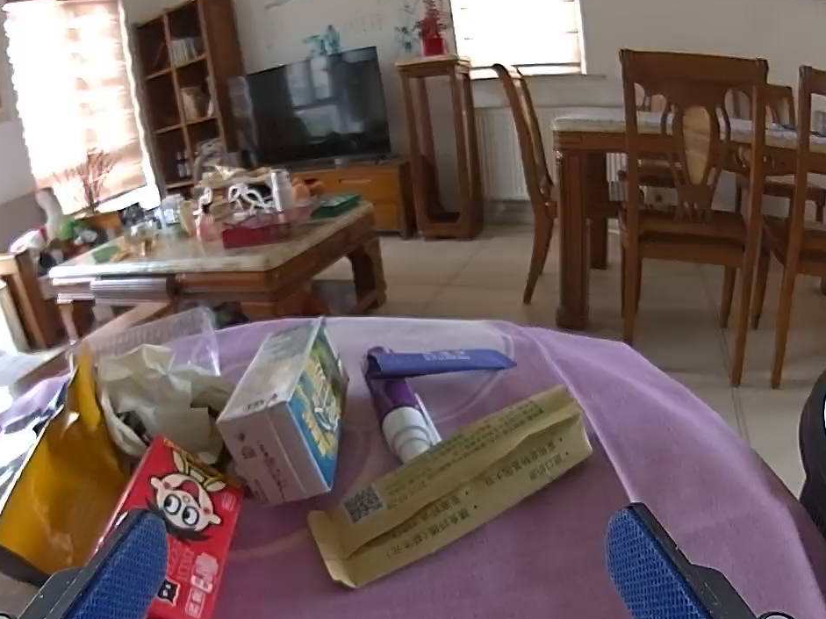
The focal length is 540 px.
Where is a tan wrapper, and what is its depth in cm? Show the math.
Location: (500, 459)
Opposite edges: (324, 560), (582, 417)
Apparent size = √((582 - 324)² + (560 - 417)²) = 295 px
Physical size ≈ 12.7 cm
Distance = focal length · physical size / apparent size = 540 · 12.7 / 295 = 23.2 cm
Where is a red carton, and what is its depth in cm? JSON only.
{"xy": [198, 507], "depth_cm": 19.3}
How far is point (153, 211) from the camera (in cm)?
248.6
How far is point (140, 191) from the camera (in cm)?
385.0
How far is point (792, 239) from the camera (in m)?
1.244
